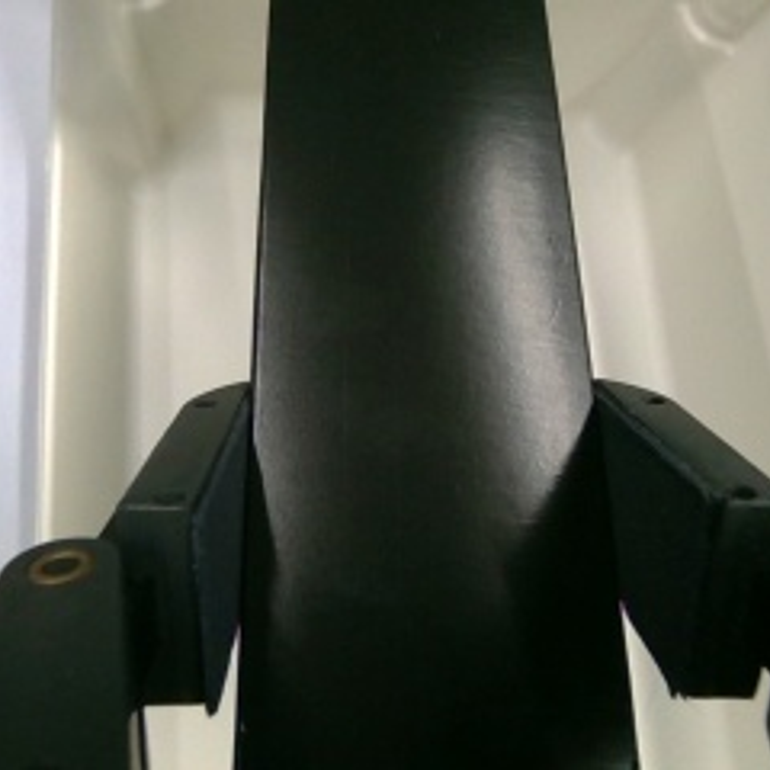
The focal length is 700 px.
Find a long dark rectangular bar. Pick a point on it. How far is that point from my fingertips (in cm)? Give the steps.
Where the fingertips would meet: pixel (419, 438), depth ≈ 11.2 cm
Long dark rectangular bar: pixel (434, 652), depth ≈ 8.3 cm
Forward = object depth − fingertip depth = 8.3 − 11.2 = -2.9 cm
Right of the fingertips ≈ 0.0 cm
Down from the fingertips ≈ 2.4 cm
Straight-line distance = √(forward² + right² + down²) = √((-2.9)² + 0.0² + 2.4²) = 3.8 cm
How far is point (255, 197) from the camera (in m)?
0.235
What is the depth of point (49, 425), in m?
0.184
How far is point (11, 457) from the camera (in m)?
0.208
